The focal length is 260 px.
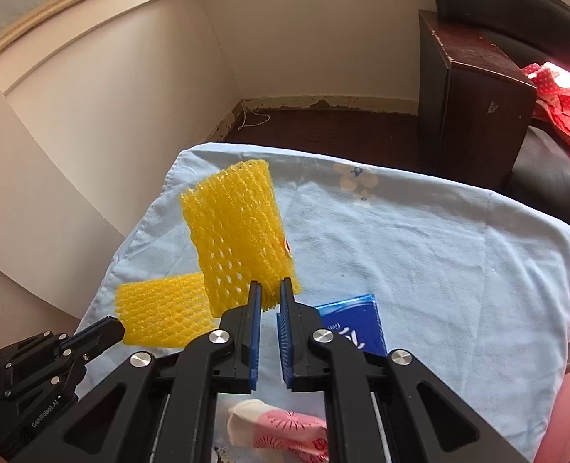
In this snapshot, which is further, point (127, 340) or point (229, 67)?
point (229, 67)

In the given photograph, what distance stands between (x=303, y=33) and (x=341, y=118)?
17.85 inches

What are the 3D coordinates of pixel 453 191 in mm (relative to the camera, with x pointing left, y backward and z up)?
(-168, -213, 38)

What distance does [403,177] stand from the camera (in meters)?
0.235

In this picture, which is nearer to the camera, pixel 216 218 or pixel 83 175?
pixel 216 218

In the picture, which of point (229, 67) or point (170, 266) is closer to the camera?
point (170, 266)

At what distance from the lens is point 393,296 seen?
0.192m

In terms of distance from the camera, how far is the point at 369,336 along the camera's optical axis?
0.155 m

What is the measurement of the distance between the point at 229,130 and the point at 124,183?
66.9 centimetres

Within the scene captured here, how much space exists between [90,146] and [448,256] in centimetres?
93.6

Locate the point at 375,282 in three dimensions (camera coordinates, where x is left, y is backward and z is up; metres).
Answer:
(-0.076, -0.203, -0.043)

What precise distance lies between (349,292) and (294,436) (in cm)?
12.2

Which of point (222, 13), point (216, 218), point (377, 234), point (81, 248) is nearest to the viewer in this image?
point (216, 218)

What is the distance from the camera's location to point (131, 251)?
0.276 meters

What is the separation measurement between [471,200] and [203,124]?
3.823 feet

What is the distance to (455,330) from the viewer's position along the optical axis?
0.530 feet

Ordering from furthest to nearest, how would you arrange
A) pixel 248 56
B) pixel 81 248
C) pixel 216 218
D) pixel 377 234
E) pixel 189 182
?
pixel 248 56 > pixel 81 248 > pixel 189 182 > pixel 377 234 > pixel 216 218

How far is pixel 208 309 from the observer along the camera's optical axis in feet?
0.573

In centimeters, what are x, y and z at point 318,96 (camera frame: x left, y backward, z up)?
(-17.6, -116.2, 67.9)

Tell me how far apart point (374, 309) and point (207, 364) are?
0.131 metres

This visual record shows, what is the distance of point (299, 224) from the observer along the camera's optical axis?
0.826 feet

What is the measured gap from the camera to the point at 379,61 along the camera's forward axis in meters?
0.881

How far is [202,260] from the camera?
0.136 metres
